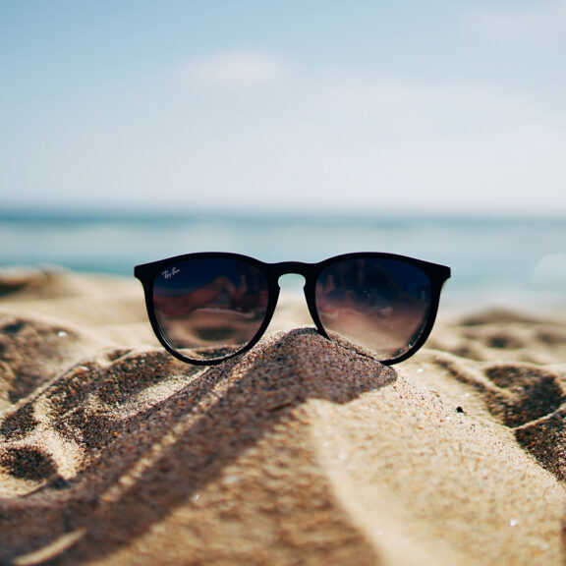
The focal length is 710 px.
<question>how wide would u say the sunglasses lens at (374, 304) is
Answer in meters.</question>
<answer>Roughly 0.053 m</answer>
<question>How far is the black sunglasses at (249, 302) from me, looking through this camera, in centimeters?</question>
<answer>Roughly 32.9 cm</answer>
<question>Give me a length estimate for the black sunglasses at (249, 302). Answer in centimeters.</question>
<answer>Roughly 13.6 cm</answer>
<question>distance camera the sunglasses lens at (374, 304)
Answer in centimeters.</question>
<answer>Roughly 33.3 cm</answer>
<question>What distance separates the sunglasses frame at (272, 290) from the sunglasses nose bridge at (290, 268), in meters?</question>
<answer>Roughly 0.013 m</answer>
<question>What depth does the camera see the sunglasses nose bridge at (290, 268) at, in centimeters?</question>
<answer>Roughly 32.3 cm</answer>
